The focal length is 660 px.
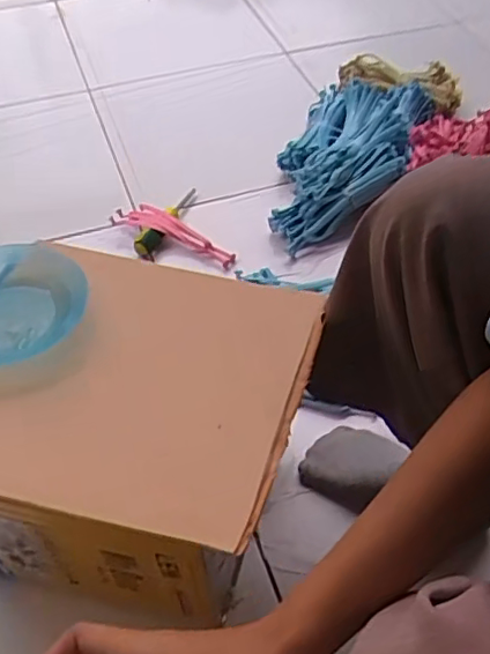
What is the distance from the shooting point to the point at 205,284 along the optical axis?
0.575 metres

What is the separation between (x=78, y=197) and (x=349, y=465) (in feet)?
3.429

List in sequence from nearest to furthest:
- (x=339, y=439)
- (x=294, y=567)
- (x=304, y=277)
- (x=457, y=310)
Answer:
(x=457, y=310), (x=294, y=567), (x=339, y=439), (x=304, y=277)

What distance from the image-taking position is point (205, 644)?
32.5 centimetres

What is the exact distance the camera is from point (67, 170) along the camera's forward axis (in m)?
1.407

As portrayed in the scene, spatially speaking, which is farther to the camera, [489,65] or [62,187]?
[489,65]

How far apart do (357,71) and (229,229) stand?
1.202ft

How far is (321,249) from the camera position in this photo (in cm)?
91.0

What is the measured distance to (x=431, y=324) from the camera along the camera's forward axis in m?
0.403

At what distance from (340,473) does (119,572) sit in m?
0.257

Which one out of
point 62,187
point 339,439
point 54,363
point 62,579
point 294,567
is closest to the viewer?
point 54,363

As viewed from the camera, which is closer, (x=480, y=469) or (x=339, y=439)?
(x=480, y=469)

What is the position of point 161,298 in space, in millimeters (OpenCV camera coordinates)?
(-70, -24, 557)

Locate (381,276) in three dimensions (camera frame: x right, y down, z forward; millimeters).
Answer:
(95, -35, 453)

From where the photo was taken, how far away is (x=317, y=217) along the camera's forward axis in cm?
91.3

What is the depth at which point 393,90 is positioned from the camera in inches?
41.85

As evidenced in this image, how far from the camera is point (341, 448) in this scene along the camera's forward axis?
70.9 centimetres

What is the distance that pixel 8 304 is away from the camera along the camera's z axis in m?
0.556

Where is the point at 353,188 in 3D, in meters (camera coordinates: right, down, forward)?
(0.151, -0.192, 0.917)

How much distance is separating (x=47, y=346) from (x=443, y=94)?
2.766 ft

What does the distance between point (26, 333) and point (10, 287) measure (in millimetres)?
51

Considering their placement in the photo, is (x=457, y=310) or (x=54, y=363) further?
(x=54, y=363)

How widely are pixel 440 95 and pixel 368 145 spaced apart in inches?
9.59
